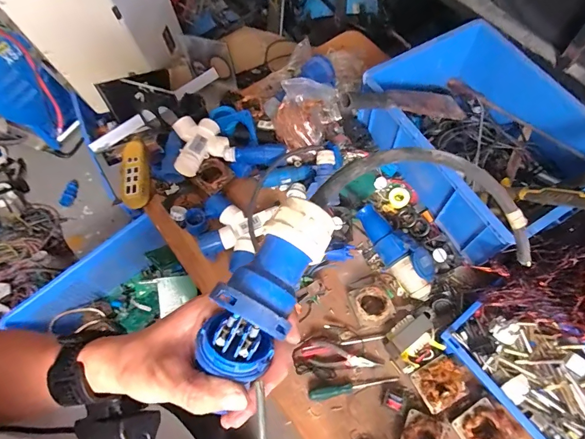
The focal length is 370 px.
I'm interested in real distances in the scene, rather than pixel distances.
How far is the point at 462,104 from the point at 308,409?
836 mm

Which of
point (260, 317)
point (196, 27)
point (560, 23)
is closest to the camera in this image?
point (260, 317)

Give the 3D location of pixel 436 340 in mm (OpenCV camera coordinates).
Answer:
(281, 236, 693)

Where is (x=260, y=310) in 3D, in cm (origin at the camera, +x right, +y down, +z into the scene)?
(-1.7, 4.9, 19.6)

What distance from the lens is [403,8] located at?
5.887 feet

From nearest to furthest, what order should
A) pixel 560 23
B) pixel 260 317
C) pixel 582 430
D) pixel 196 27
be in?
pixel 260 317 < pixel 582 430 < pixel 560 23 < pixel 196 27

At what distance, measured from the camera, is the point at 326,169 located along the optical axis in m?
0.826

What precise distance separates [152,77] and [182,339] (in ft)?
4.545

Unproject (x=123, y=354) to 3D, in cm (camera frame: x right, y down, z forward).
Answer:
(-11.1, 8.9, 25.0)

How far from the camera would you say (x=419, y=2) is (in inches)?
69.12

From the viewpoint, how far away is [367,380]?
2.381ft

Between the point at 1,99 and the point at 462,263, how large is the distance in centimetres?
178.2

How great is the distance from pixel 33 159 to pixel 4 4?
0.931 m

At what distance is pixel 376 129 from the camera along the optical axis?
0.902m

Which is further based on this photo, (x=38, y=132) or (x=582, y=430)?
(x=38, y=132)

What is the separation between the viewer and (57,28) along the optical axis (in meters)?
1.147

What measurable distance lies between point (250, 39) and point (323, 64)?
0.659 metres

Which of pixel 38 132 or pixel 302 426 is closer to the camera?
pixel 302 426

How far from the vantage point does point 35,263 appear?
155.9 centimetres

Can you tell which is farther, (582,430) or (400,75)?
(400,75)

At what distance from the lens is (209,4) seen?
5.665 ft

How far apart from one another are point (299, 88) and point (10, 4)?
0.834 meters

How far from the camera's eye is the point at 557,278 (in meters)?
0.615
